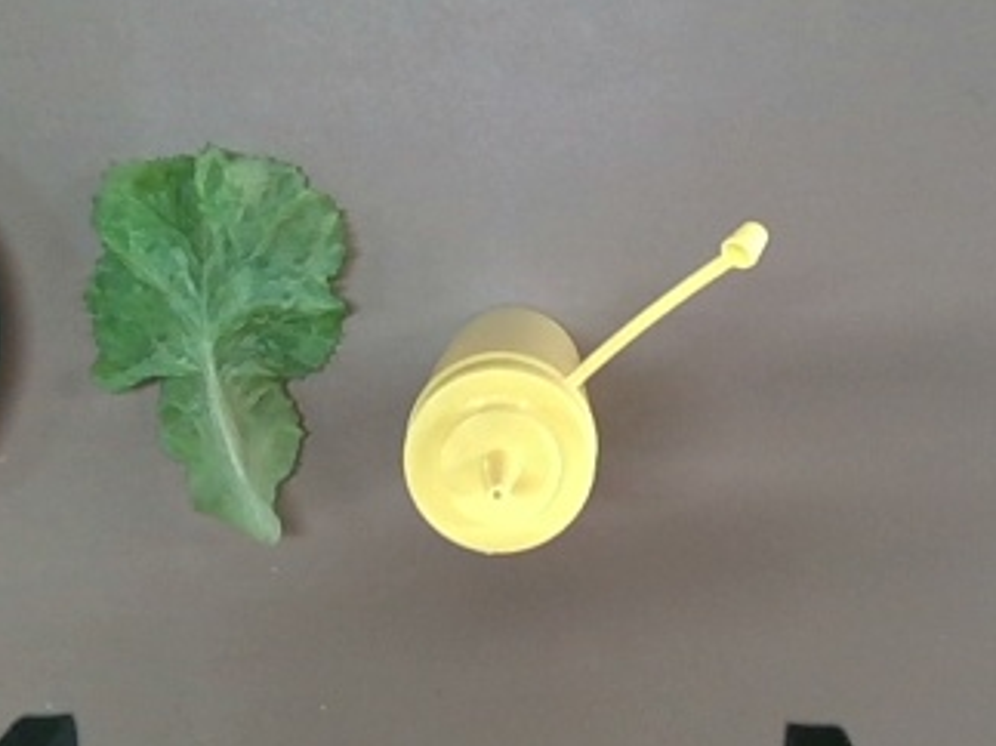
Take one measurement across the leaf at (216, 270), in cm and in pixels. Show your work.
Actual size ~ 13.6 cm
Edge pixels: (164, 446), (251, 157)
Size in the image = sqrt((251 - 164)**2 + (446 - 157)**2) = 302 px
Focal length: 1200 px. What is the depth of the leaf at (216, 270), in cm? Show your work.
Depth = focal length * actual size / size in the image = 1200 * 13.6 / 302 = 54.0 cm
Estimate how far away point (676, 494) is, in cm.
54.7
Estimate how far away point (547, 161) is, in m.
0.53
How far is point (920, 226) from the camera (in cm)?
53.0
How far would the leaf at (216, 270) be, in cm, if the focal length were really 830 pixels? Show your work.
Depth = focal length * actual size / size in the image = 830 * 13.6 / 302 = 37.4 cm
